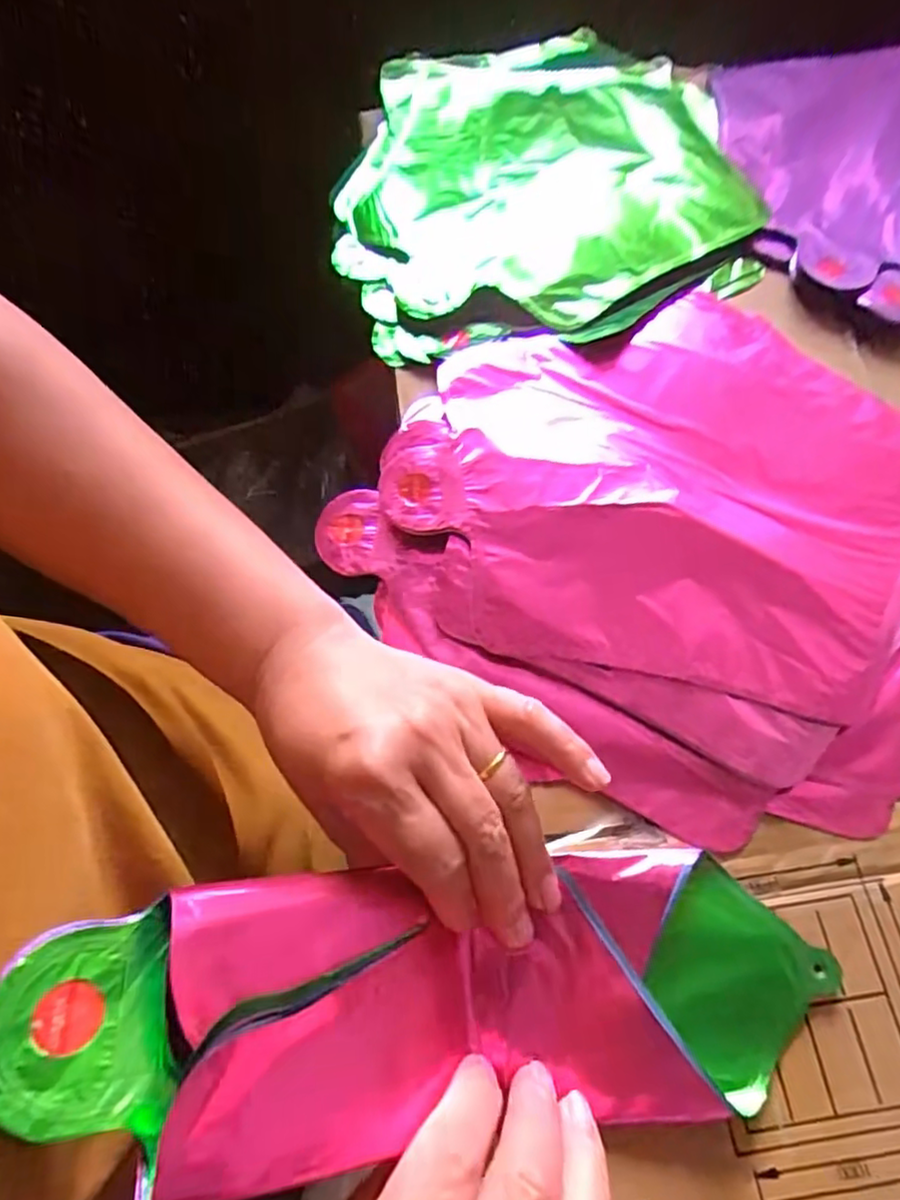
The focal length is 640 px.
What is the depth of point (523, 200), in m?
0.399
